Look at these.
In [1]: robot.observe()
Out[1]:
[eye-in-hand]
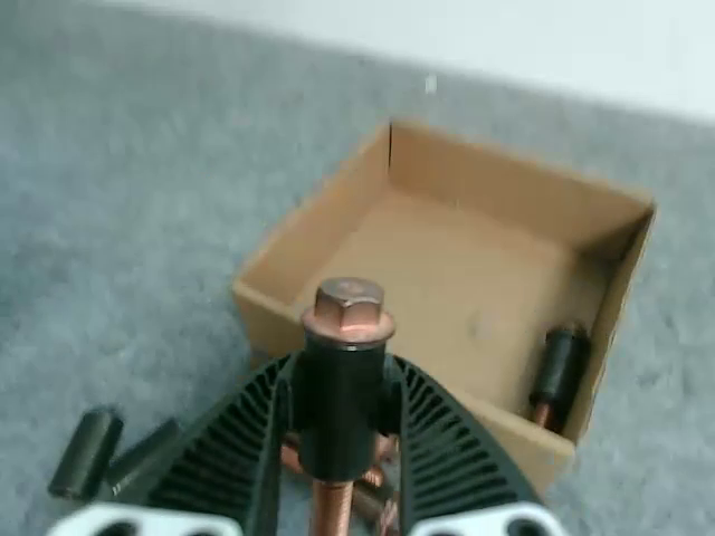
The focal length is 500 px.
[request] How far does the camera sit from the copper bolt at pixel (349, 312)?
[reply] The camera is 0.108 meters from the copper bolt at pixel (349, 312).
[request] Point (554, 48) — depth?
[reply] Roughly 0.396 meters from the viewpoint.
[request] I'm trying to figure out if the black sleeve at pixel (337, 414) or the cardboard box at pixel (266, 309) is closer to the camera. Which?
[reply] That would be the black sleeve.
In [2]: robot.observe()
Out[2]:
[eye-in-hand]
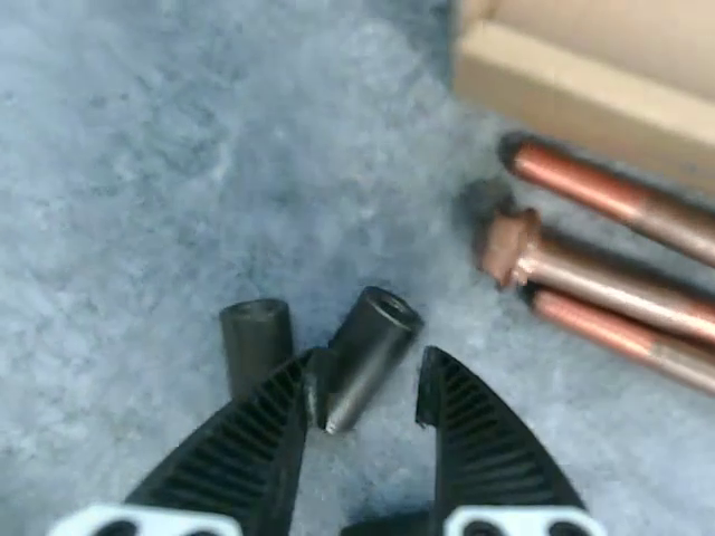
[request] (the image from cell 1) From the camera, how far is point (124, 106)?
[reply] Depth: 0.412 meters.
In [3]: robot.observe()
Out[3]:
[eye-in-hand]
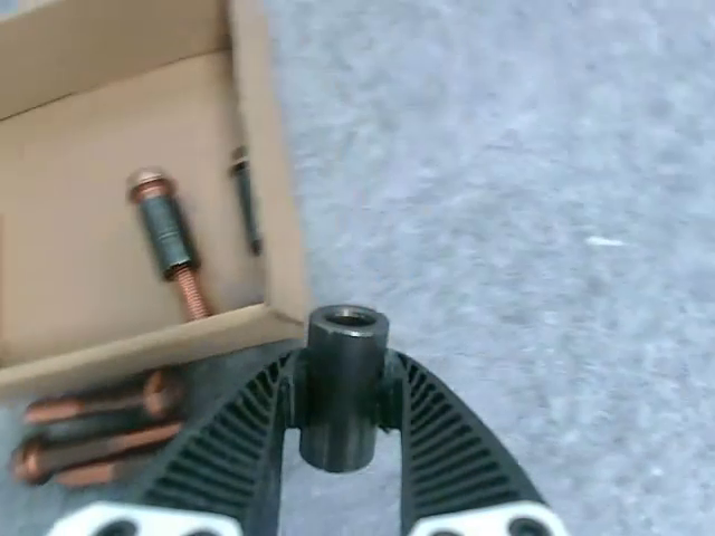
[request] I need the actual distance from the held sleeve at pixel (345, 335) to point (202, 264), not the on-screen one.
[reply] It's about 0.126 meters.
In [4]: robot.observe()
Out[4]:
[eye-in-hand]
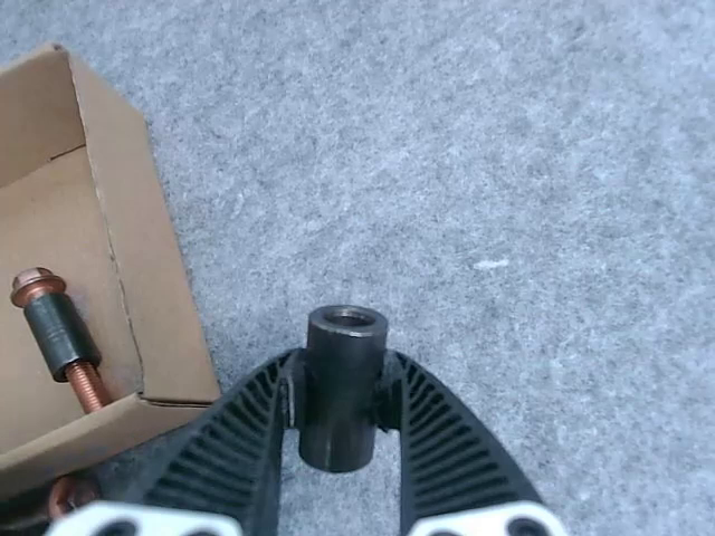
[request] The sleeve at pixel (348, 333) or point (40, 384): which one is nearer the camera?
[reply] The sleeve at pixel (348, 333), it seems.
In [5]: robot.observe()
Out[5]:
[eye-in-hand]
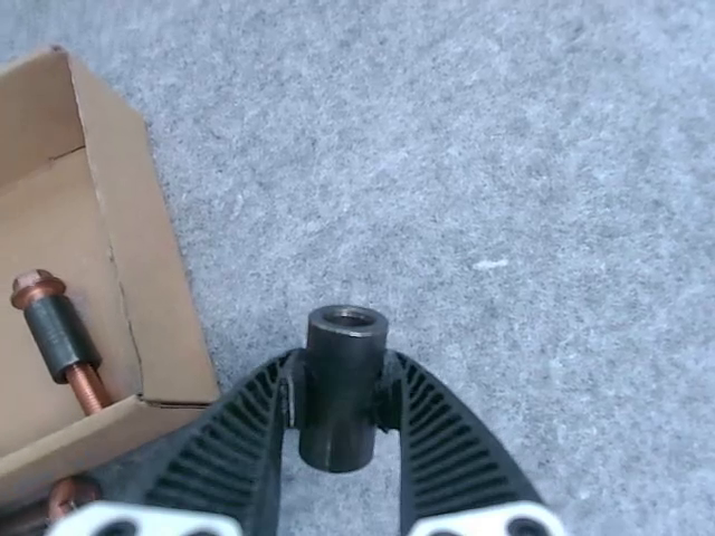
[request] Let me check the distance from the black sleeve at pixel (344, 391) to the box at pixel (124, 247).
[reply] Best guess: 0.105 meters.
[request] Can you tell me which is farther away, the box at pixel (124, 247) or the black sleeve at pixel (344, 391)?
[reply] That would be the box.
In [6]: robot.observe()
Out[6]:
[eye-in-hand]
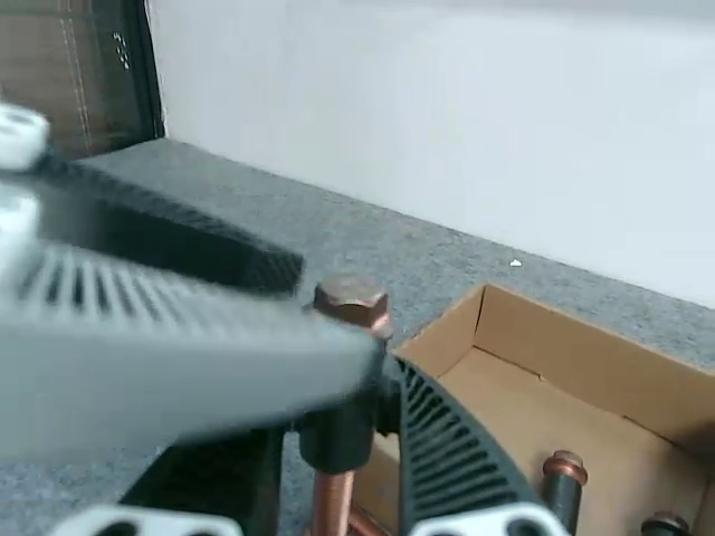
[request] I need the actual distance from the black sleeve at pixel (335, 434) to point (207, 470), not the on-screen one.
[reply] Approximately 0.036 meters.
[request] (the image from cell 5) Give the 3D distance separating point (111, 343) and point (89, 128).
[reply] Close to 0.088 meters.
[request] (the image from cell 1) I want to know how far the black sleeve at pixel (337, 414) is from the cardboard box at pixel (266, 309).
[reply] Roughly 0.108 meters.
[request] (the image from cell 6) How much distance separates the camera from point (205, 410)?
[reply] Somewhere near 0.070 meters.
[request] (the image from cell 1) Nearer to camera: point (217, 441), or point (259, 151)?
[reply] Point (217, 441) is nearer.
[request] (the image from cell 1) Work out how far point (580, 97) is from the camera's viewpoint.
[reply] Its depth is about 0.410 meters.
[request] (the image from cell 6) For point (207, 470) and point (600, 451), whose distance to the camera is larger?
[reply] Point (600, 451) is the more distant one.
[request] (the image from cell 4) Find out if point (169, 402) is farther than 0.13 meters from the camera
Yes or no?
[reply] Yes.
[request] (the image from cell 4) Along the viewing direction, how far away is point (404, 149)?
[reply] It's roughly 0.212 meters from the lens.
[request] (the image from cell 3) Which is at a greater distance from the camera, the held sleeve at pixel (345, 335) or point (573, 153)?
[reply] Point (573, 153) is farther.
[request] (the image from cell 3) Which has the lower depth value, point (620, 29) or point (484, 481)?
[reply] Pretty sure it's point (484, 481).
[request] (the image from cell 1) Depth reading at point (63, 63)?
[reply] It's roughly 0.464 meters from the lens.
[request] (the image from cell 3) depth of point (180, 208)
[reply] It's roughly 0.221 meters from the lens.
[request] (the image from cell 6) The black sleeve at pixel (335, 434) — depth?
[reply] About 0.116 meters.
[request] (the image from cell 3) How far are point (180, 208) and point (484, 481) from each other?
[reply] They're about 0.182 meters apart.
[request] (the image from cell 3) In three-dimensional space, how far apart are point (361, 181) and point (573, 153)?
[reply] Close to 0.087 meters.
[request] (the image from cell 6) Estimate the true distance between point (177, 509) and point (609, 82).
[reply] I'd say 0.424 meters.
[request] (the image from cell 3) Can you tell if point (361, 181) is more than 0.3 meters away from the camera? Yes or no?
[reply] No.
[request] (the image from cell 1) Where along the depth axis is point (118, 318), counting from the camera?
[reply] Close to 0.270 meters.
